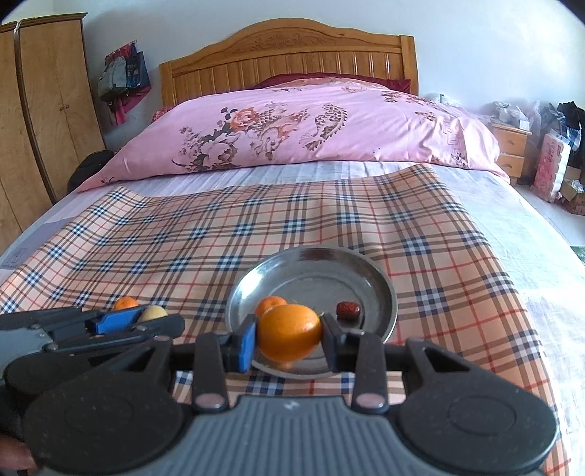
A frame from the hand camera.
Question: The spot at pixel (x=221, y=270) is it farther from camera than the orange at (x=288, y=331)?
Answer: yes

Question: Camera distance of the spot at pixel (x=476, y=267)? Report lengths in centimetres. A rough figure will do.
Answer: about 32 cm

Question: Please tell me the depth of the spot at pixel (x=235, y=165) as seen from the camera. Report lengths in centimetres. A rough figure will do.
Answer: about 85 cm

Question: Under 20 cm from the camera, the spot at pixel (x=405, y=270)?
Answer: no

Question: In terms of distance to the camera, which is greater: the spot at pixel (x=284, y=378) or the spot at pixel (x=351, y=94)?
Answer: the spot at pixel (x=351, y=94)

Question: So how far is the orange at (x=288, y=331) from the spot at pixel (x=510, y=347)? Report lengths in centimetres. A rough figure will do.
Answer: about 26 cm

